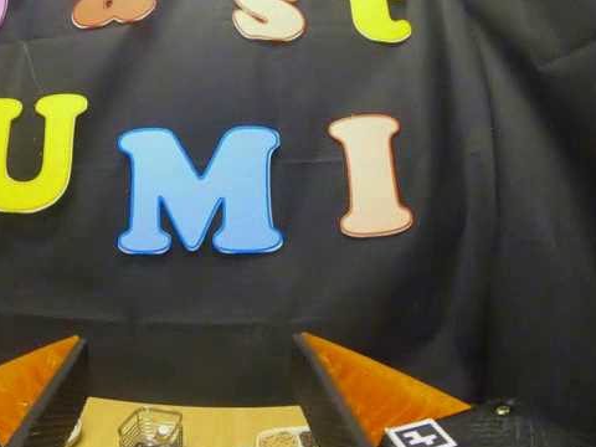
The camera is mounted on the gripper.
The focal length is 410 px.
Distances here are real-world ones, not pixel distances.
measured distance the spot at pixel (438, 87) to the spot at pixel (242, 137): 49.3 cm.
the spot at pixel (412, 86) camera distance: 88.0 cm.
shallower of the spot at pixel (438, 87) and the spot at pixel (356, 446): The spot at pixel (356, 446).
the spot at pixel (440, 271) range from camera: 86.3 cm.
